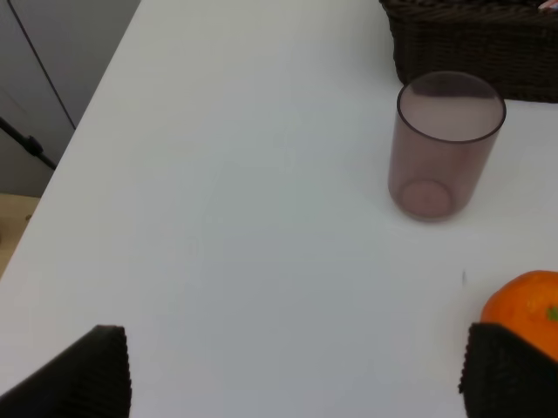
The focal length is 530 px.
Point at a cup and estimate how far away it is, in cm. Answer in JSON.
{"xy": [445, 144], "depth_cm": 30.9}
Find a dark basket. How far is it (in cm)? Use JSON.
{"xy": [479, 44], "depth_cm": 39.0}
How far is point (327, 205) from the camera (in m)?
0.407
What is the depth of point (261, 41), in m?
0.518
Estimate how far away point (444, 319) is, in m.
0.347
